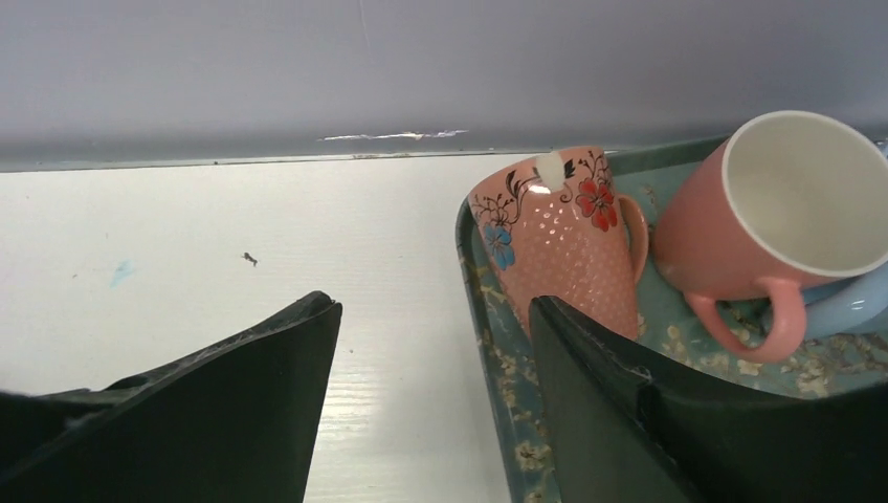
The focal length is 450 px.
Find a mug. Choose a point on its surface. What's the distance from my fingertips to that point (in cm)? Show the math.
Where the fingertips would meet: at (433, 304), depth: about 14.9 cm
Mug: at (772, 225), depth: about 26.4 cm
Ahead = object depth - fingertip depth = 26.4 - 14.9 = 11.5 cm
Right of the fingertips: about 19.9 cm
Down from the fingertips: about -3.2 cm
Total distance = sqrt(ahead^2 + right^2 + down^2) = sqrt(11.5^2 + 19.9^2 + (-3.2)^2) = 23.2 cm
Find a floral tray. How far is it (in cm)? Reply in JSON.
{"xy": [837, 364], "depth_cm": 27.7}
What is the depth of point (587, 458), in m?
0.095
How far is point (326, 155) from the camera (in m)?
0.331
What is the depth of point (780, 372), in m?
0.275
